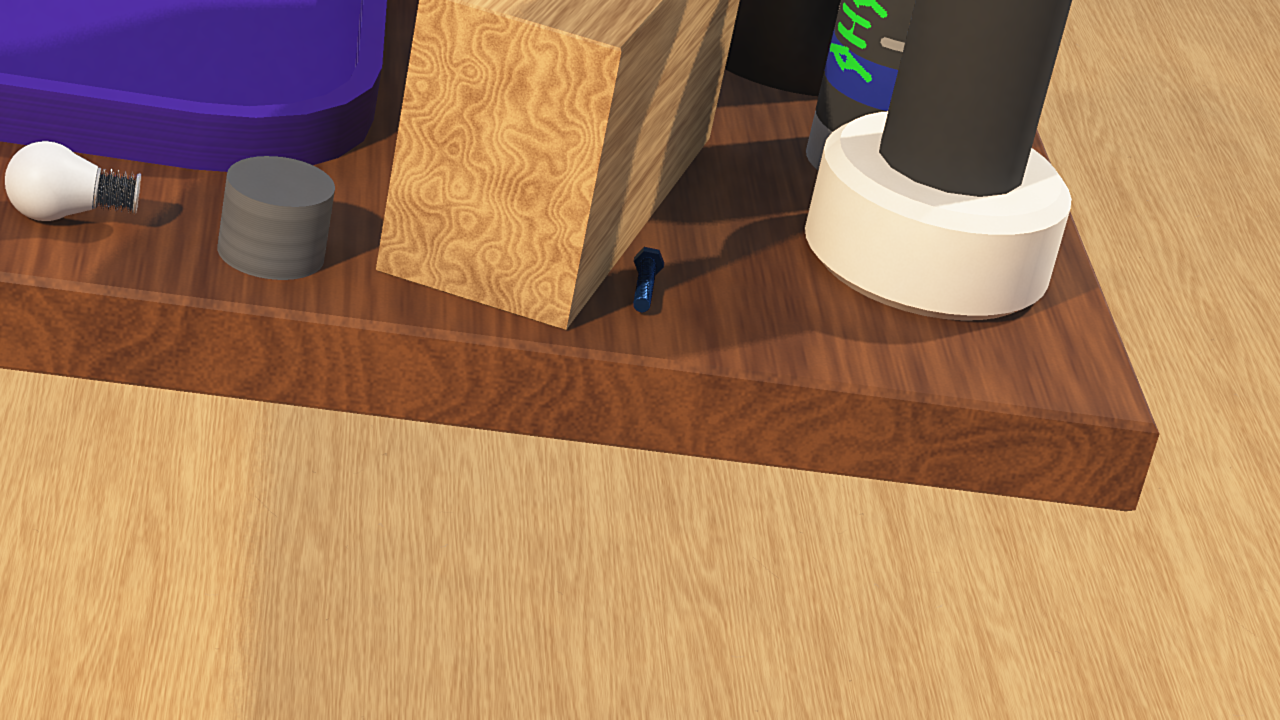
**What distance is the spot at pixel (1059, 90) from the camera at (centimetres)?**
297.9cm

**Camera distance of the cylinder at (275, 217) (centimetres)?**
82.5cm

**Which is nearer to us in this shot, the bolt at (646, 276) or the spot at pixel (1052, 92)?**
The bolt at (646, 276)

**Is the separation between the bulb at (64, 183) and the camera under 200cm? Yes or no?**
Yes

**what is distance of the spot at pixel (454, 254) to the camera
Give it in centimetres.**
83.9cm

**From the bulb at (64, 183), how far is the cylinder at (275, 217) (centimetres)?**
5.9cm

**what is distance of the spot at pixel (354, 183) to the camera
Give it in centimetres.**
89.4cm

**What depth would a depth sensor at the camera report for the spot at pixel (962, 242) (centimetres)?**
87.2cm

